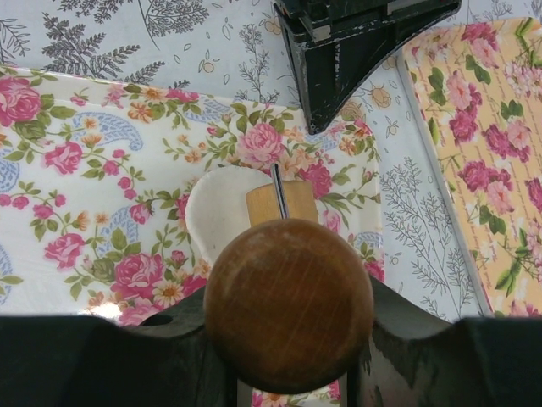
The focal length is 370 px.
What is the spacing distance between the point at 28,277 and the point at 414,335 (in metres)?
0.214

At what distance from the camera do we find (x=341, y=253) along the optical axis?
0.075m

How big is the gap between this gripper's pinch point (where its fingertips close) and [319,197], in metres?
0.124

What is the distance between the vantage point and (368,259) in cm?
27.5

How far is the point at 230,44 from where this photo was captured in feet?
0.884

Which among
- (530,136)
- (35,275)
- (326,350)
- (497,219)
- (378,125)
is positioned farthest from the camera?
(530,136)

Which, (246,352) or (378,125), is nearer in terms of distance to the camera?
(246,352)

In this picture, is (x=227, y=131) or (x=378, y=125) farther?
(x=378, y=125)

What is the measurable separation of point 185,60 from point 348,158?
0.444 feet

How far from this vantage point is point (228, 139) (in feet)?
0.840

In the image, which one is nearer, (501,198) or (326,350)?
(326,350)

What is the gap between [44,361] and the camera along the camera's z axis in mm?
33

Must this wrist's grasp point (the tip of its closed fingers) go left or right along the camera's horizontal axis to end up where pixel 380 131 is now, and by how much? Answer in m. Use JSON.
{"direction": "right", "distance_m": 0.082}

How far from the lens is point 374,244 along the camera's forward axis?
27.8cm

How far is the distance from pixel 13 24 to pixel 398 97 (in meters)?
0.277

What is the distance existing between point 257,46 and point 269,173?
0.321ft

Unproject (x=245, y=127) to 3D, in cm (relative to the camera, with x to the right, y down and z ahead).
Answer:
(-1.8, -5.4, 26.2)

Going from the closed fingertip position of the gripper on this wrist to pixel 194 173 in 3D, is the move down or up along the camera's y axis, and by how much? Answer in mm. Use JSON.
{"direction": "up", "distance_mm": 40}

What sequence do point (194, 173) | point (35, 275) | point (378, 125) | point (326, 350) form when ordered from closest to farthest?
point (326, 350) < point (35, 275) < point (194, 173) < point (378, 125)

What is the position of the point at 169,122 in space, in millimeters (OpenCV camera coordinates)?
(-66, -53, 245)

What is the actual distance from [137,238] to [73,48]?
0.124 m

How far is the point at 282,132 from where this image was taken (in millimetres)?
270

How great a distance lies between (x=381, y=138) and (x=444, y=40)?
127 mm

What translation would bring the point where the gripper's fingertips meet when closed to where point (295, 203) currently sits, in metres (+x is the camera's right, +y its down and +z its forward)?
(0.004, -0.020, 0.057)

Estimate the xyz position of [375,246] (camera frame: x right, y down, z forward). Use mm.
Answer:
(81, 33, 278)

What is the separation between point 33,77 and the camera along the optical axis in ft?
0.703

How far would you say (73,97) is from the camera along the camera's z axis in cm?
22.6
